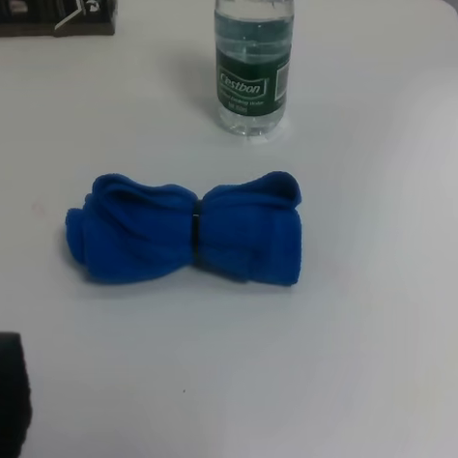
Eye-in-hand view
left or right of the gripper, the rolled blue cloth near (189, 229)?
That's left.
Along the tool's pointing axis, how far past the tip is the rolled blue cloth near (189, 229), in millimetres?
I'd say 268 mm.
